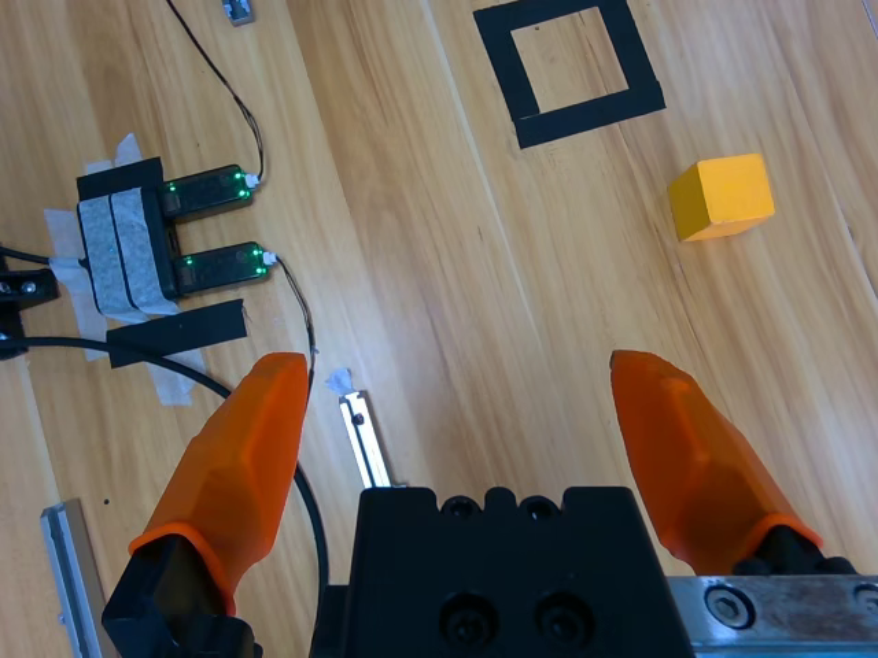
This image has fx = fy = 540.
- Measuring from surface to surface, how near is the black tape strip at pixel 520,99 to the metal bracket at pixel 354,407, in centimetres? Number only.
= 20.4
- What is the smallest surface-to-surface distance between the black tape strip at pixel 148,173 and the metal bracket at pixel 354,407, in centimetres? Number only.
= 18.2
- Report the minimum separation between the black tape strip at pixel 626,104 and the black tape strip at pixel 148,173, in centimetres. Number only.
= 23.1
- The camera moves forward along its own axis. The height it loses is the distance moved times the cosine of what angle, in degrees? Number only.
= 6
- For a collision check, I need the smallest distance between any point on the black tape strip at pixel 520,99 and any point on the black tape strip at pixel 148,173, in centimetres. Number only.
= 22.7
